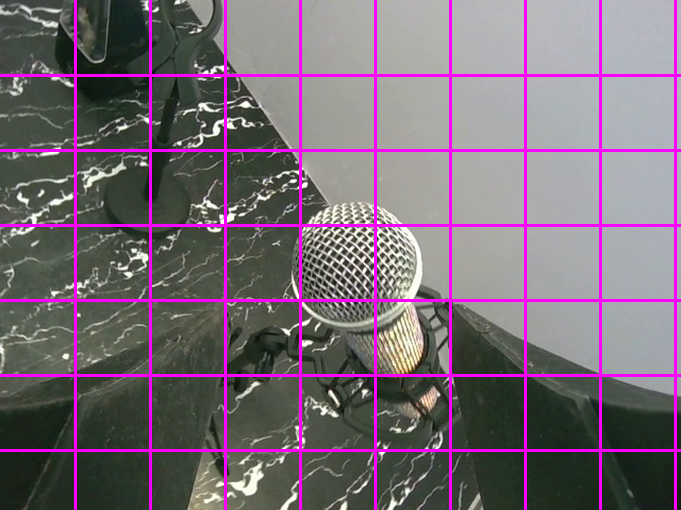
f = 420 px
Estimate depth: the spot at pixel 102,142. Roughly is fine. 58 cm
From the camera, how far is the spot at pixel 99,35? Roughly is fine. 54 cm
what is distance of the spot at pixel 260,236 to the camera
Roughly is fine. 65 cm
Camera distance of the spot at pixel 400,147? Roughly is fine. 59 cm
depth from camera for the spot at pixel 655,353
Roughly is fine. 47 cm
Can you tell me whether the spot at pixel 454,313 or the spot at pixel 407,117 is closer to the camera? the spot at pixel 454,313
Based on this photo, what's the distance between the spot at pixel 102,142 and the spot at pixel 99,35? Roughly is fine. 14 cm
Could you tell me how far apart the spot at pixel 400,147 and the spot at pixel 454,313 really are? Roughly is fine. 49 cm
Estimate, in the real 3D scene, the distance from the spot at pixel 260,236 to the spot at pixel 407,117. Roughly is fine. 28 cm
